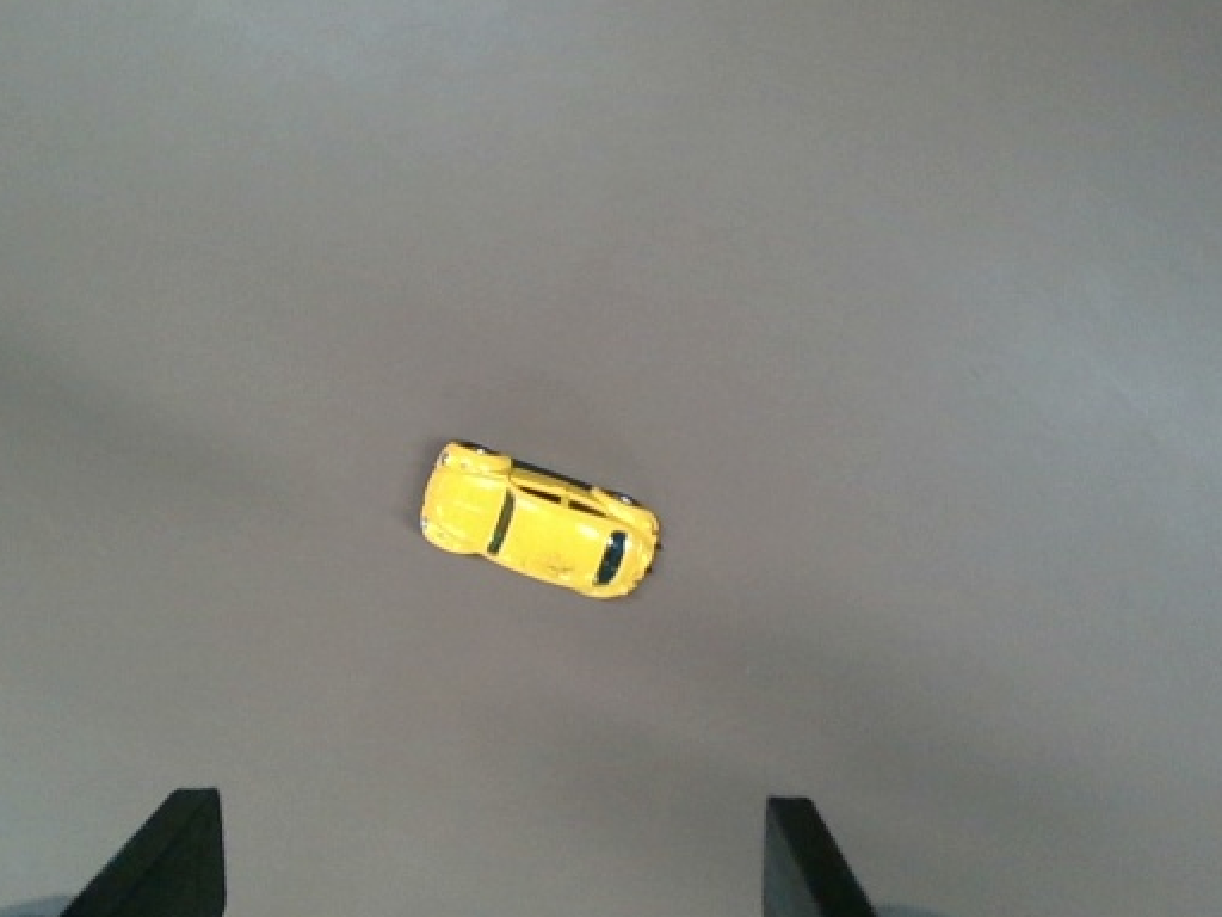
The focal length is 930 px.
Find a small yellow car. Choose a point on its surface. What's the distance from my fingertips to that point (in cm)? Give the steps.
Where the fingertips would meet: pixel (501, 815), depth: about 16.4 cm
Small yellow car: pixel (581, 536), depth: about 39.2 cm
Ahead = object depth - fingertip depth = 39.2 - 16.4 = 22.8 cm
Right of the fingertips: about 1.9 cm
Down from the fingertips: about -3.6 cm
Total distance = sqrt(ahead^2 + right^2 + down^2) = sqrt(22.8^2 + 1.9^2 + (-3.6)^2) = 23.2 cm
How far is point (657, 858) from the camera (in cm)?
46.3
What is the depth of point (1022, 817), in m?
0.45
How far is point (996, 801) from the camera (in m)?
0.45
